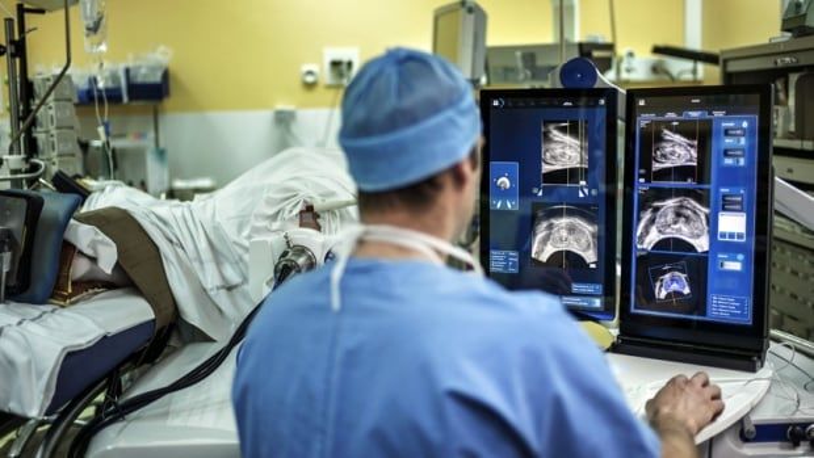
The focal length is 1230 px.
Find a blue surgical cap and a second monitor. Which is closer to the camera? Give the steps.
Blue surgical cap: at (406, 120), depth ≈ 168.8 cm
Second monitor: at (552, 194), depth ≈ 240.8 cm
Depths: 168.8 < 240.8
Answer: blue surgical cap
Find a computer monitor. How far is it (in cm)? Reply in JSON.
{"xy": [696, 225], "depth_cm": 230.5}
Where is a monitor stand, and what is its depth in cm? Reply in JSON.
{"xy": [691, 353], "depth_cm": 232.5}
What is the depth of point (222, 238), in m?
2.830
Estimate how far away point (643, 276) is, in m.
2.368
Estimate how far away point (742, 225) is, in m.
2.274
